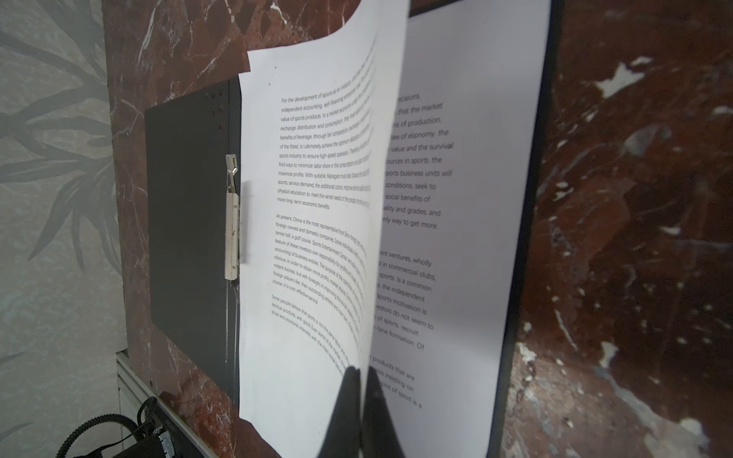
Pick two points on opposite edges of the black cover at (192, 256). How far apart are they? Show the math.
True size ≈ 30.7 cm
Edge pixels: (192, 92), (192, 361)
Size in the image = 361 - 92 = 269 px
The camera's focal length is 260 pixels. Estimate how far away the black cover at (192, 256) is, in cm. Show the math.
Depth = focal length × true size / size in the image = 260 × 30.7 / 269 = 29.7 cm
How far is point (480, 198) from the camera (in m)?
0.12
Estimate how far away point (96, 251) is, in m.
0.55
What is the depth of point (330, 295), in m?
0.18
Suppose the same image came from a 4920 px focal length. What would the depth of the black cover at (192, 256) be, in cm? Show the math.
Depth = focal length × true size / size in the image = 4920 × 30.7 / 269 = 561.5 cm
